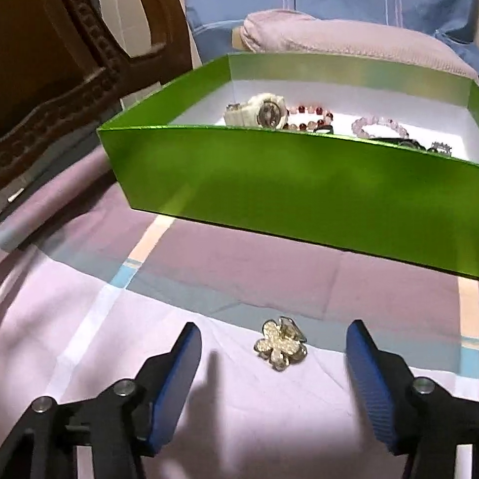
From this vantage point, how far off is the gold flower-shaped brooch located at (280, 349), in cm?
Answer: 13.0 centimetres.
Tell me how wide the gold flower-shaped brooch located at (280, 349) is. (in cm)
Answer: 2.2 centimetres.
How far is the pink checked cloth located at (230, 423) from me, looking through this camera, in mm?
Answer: 117 millimetres.
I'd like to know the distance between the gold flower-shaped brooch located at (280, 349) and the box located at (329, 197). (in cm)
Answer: 7.9 centimetres.
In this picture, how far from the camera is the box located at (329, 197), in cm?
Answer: 15.4 centimetres.
